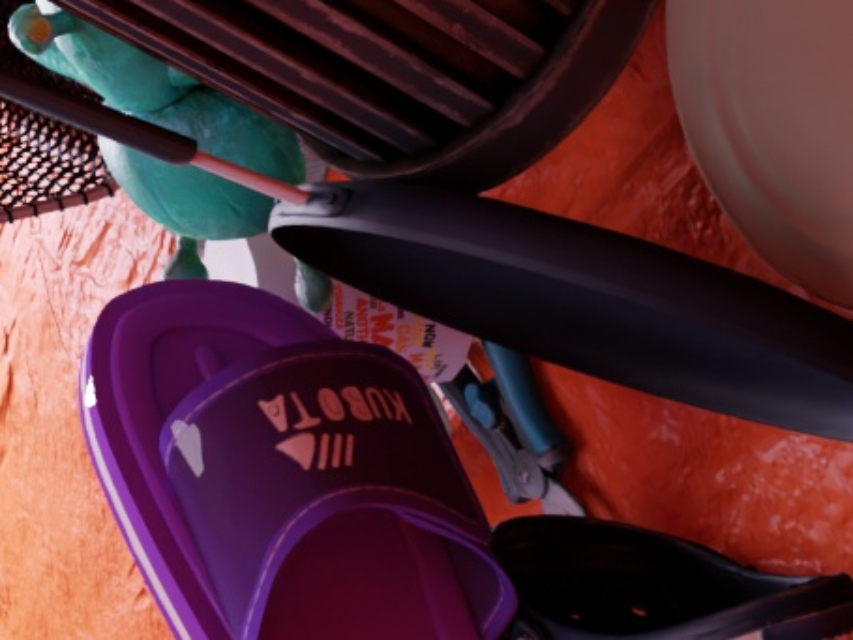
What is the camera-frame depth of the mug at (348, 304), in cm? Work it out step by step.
Edge pixels: (306, 174), (469, 366)
Actual size across the view ≈ 10.2 cm
Size in pixels = √((469 - 306)² + (366 - 174)²) = 252 px
Focal length ≈ 1720 px
Distance = focal length · actual size / size in pixels = 1720 · 10.2 / 252 = 69.6 cm
